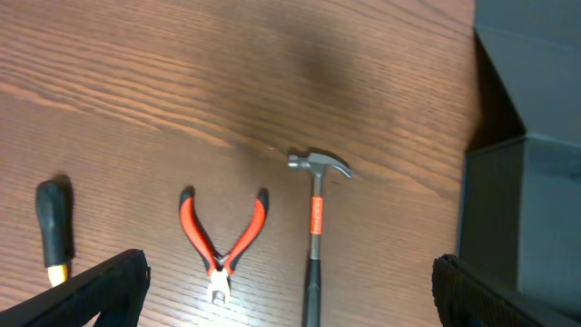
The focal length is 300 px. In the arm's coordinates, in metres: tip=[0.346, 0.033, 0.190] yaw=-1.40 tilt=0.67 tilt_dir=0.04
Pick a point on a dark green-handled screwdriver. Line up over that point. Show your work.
Dark green-handled screwdriver: at (53, 190)
Going straight down, the gripper lands at: (269, 240)
Gap right in the image ≈ -0.198 m
Gap up in the image ≈ 0.043 m
Image right, in the arm's axes = (cos(yaw), sin(yaw)) = (cos(-1.40), sin(-1.40)) = (0.170, -0.985)
Image up, in the arm's axes = (-sin(yaw), cos(yaw)) = (0.985, 0.170)
Move = gap right × image right + gap up × image up = -0.198 × (0.170, -0.985) + 0.043 × (0.985, 0.170) = (0.009, 0.202) m
Target = tip + move = (0.346, 0.033) + (0.009, 0.202) = (0.355, 0.235) m
Distance to move = √(0.009² + 0.202²) = 0.202 m
Lined up before the move (within 0.02 m)? 0.202 ≥ 0.02, so no
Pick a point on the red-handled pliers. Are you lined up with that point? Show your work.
Red-handled pliers: at (221, 263)
Going straight down, the gripper lands at: (269, 240)
Gap right in the image ≈ -0.046 m
Gap up in the image ≈ -0.021 m
Image right, in the arm's axes = (cos(yaw), sin(yaw)) = (cos(-1.40), sin(-1.40)) = (0.170, -0.985)
Image up, in the arm's axes = (-sin(yaw), cos(yaw)) = (0.985, 0.170)
Move = gap right × image right + gap up × image up = -0.046 × (0.170, -0.985) + (-0.021) × (0.985, 0.170) = (-0.029, 0.042) m
Target = tip + move = (0.346, 0.033) + (-0.029, 0.042) = (0.317, 0.075) m
Distance to move = √((-0.029)² + 0.042²) = 0.051 m
Lined up (within 0.02 m)? 0.051 ≥ 0.02, so no
